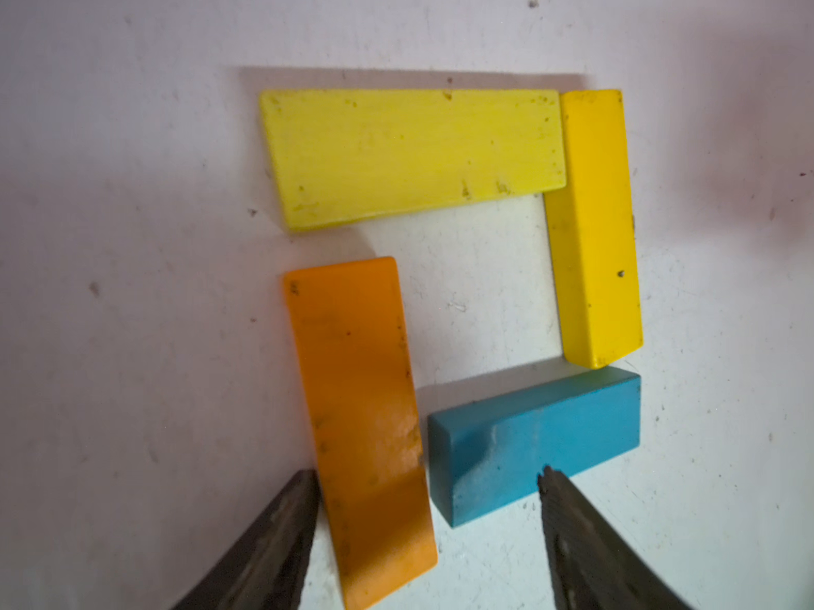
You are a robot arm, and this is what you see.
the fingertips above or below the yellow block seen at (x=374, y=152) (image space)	below
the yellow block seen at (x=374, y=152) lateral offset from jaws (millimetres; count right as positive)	-13
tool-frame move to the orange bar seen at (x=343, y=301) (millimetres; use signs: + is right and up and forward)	[-20, 49, 13]
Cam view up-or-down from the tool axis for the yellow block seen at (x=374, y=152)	up
